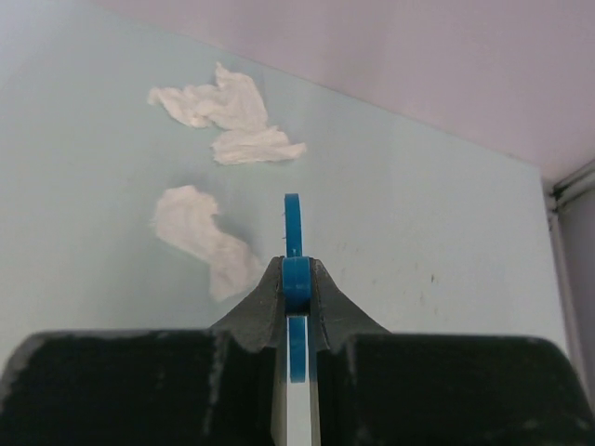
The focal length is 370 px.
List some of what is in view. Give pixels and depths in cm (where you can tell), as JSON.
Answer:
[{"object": "thin blue brush", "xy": [294, 243]}, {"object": "wad", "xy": [200, 233], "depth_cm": 34.9}]

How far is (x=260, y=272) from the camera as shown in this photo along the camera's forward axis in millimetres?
356

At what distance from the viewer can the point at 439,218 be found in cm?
44.7

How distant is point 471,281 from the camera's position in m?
0.42

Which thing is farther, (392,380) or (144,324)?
(144,324)

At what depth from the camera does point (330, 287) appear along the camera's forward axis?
0.11 m

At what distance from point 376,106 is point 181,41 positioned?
0.28 meters

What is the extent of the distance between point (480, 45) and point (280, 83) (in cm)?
24.4

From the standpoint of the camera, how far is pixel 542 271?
450 mm

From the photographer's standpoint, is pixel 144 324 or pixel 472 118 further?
pixel 472 118

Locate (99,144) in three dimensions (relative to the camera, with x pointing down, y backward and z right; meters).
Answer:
(-0.085, -0.376, -0.211)

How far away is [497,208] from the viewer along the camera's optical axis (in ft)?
1.58

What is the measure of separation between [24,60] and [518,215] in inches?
24.75

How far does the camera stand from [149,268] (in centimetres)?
33.1

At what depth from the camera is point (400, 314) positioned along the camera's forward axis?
374mm

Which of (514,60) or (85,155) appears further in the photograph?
(514,60)

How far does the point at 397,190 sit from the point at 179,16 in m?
0.35

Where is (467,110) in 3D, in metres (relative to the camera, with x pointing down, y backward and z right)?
(-0.156, -0.487, 0.223)
